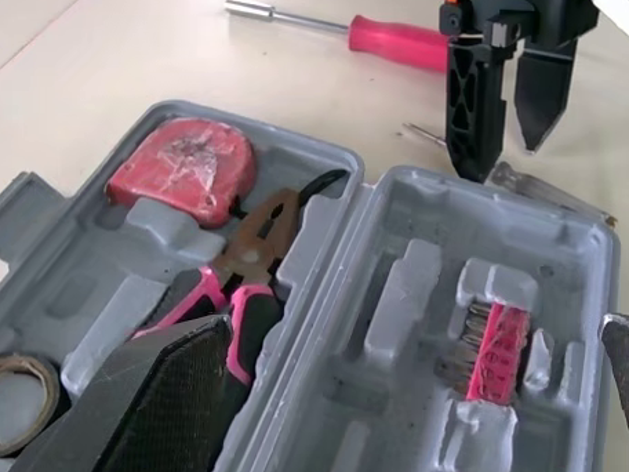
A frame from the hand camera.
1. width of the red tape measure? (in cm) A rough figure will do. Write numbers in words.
six centimetres
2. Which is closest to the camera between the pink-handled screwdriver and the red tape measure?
the red tape measure
